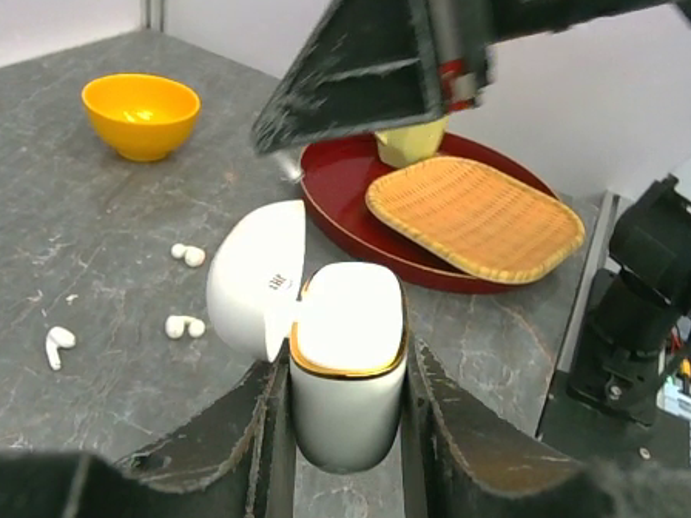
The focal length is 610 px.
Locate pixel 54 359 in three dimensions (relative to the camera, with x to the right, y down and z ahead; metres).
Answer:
(-0.195, 0.068, 0.405)

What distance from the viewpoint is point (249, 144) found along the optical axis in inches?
27.45

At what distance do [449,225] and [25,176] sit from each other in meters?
0.41

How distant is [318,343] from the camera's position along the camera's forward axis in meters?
0.11

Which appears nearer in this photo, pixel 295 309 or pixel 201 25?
pixel 295 309

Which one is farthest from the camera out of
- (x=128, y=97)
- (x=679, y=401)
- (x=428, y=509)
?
(x=128, y=97)

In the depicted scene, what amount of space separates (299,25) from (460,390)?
2.730 feet

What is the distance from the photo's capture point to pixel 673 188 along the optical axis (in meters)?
0.45

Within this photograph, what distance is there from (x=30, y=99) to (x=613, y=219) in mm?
694

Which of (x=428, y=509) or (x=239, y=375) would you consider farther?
(x=239, y=375)

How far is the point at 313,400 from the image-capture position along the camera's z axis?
0.11 m

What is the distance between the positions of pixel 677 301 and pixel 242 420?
0.46 m

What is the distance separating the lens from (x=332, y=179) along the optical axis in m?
0.67

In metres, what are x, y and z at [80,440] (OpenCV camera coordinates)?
(-0.161, 0.111, 0.367)

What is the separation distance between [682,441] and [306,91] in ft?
1.32

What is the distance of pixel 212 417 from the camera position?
0.09 meters

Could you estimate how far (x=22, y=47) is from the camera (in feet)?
2.56

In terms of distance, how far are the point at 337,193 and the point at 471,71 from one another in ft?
1.38

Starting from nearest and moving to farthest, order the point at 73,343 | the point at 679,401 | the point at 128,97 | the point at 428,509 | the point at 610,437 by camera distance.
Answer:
the point at 428,509 → the point at 73,343 → the point at 610,437 → the point at 679,401 → the point at 128,97

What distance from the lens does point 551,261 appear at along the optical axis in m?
0.56

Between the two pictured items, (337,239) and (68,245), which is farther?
(337,239)

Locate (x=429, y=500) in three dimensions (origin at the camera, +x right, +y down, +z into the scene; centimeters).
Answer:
(1.2, 3.3, 8.2)

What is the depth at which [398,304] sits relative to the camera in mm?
124
